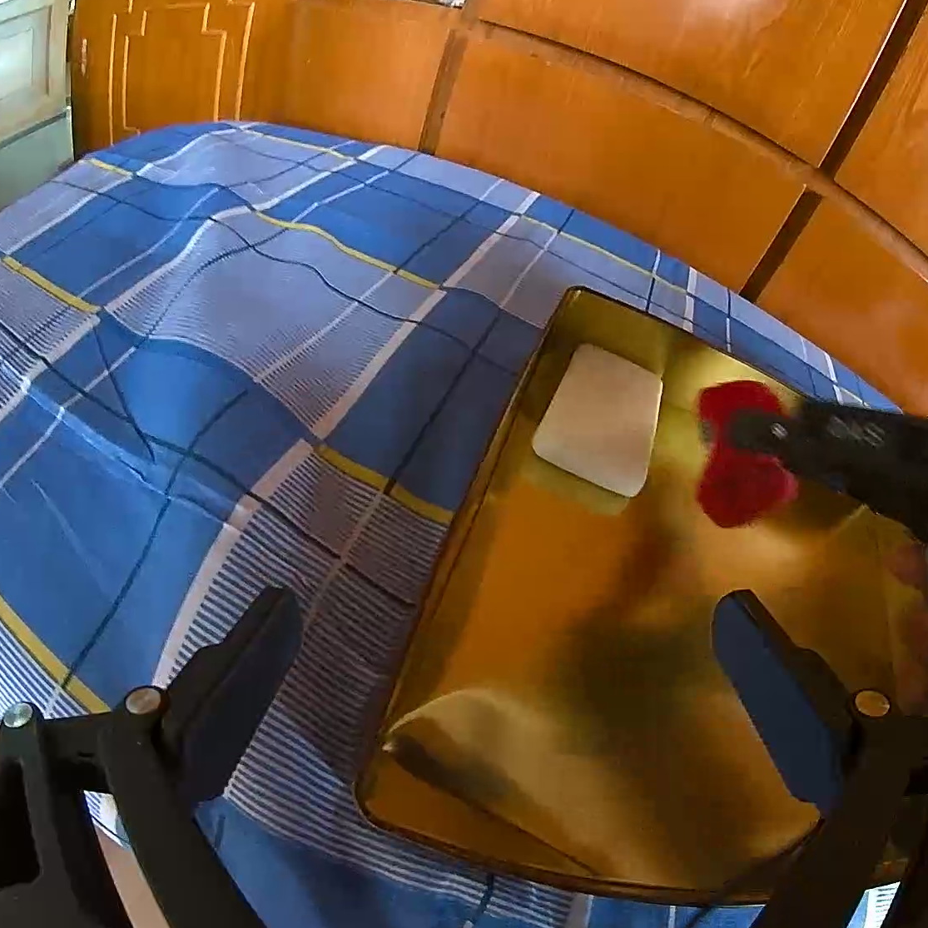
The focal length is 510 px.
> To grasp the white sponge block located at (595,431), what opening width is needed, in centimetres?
5.7 centimetres
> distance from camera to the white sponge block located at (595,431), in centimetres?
25.4 centimetres
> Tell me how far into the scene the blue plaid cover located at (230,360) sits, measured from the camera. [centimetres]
22.2 centimetres
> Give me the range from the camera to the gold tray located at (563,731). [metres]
0.172 metres
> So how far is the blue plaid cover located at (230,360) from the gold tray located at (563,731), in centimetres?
22.2 centimetres
